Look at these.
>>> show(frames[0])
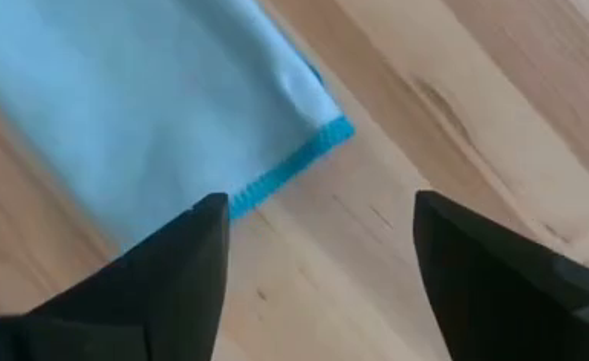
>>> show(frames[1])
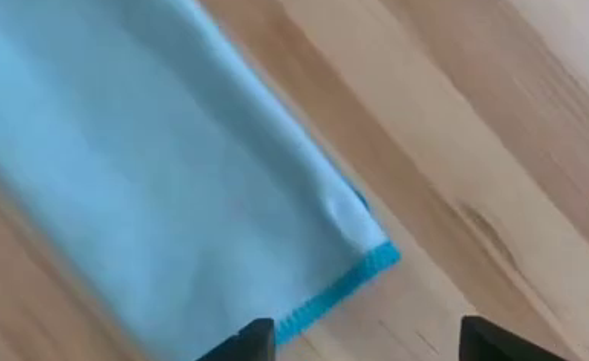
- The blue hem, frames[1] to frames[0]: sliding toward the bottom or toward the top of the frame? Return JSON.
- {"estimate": "toward the top"}
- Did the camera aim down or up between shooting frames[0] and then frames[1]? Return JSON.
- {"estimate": "up"}
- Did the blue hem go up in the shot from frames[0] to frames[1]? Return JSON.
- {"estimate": "no"}
